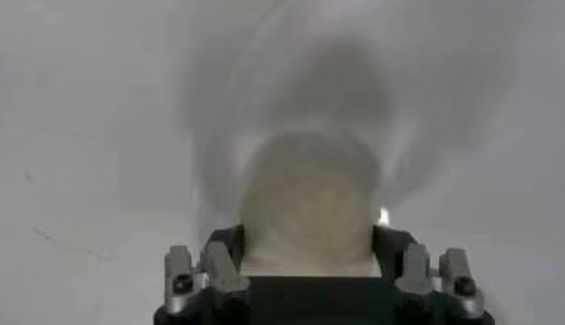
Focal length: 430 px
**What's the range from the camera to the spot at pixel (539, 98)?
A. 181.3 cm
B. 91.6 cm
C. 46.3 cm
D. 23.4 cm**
D. 23.4 cm

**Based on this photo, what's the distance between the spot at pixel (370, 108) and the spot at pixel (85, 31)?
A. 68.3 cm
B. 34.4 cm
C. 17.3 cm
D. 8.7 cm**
C. 17.3 cm

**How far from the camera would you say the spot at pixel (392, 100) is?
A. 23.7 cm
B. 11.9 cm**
A. 23.7 cm

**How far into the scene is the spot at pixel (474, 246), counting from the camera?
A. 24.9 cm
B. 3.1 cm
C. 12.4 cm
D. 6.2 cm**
A. 24.9 cm

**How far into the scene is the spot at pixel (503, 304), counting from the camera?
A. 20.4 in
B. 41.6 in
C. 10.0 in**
C. 10.0 in

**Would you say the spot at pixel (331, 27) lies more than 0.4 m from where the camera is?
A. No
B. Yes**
A. No

